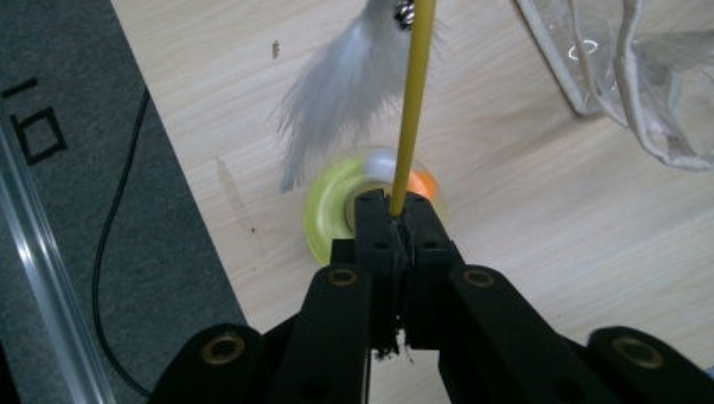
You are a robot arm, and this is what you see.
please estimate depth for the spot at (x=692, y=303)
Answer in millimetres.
294 mm.
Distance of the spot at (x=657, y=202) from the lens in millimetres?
298 mm.
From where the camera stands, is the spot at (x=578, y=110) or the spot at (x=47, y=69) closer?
The spot at (x=578, y=110).
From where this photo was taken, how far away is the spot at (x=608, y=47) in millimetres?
298 mm.
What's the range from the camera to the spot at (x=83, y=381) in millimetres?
958 mm.
